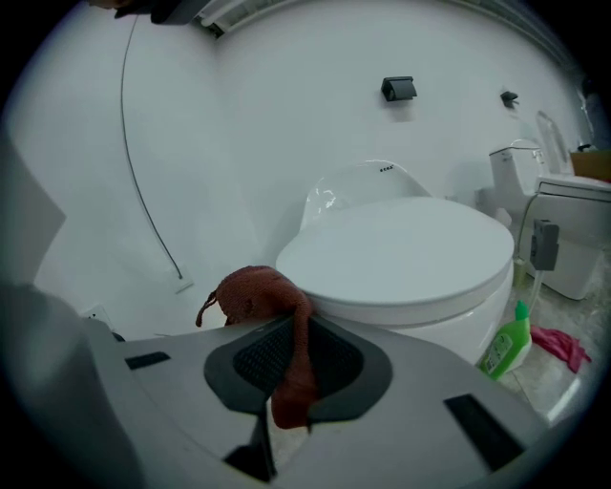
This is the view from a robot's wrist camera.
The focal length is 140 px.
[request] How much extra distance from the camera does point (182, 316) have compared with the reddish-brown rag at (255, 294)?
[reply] Approximately 11.7 inches.
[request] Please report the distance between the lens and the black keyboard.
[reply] Not in this picture.
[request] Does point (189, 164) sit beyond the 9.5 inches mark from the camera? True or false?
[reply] True.
